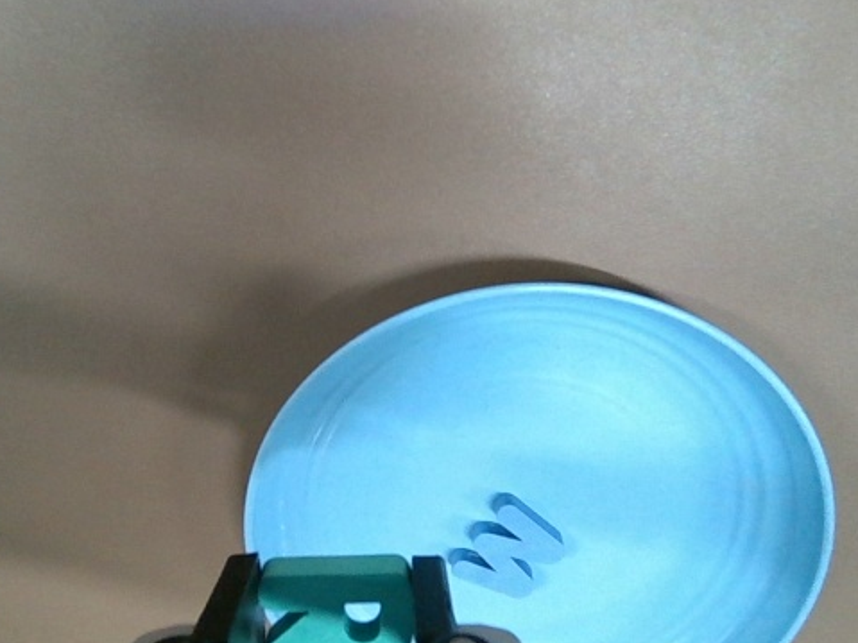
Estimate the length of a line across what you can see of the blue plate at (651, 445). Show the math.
Real size ≈ 18.0 cm
Edges: (317, 371), (823, 577)
Size in pixels = √((823 − 317)² + (577 − 371)²) = 546 px
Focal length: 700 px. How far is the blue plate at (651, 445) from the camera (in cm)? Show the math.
Distance from the camera = focal length × real size ÷ size in pixels = 700 × 18.0 ÷ 546 = 23.1 cm
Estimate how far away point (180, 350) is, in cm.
24.5
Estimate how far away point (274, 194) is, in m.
0.223
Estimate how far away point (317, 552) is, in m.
0.264
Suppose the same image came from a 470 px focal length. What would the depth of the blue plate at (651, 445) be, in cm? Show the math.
Distance from the camera = focal length × real size ÷ size in pixels = 470 × 18.0 ÷ 546 = 15.5 cm
